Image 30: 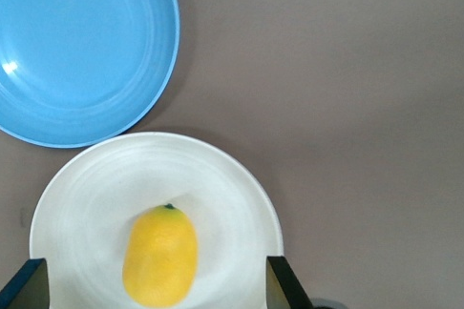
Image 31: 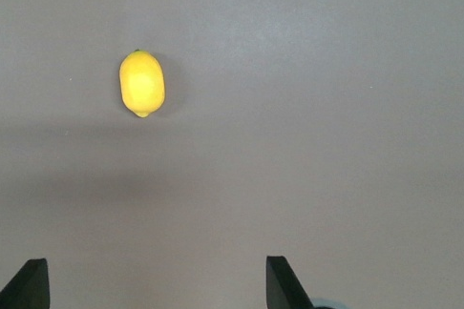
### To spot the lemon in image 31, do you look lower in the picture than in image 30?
No.

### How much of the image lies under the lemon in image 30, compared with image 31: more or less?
Less.

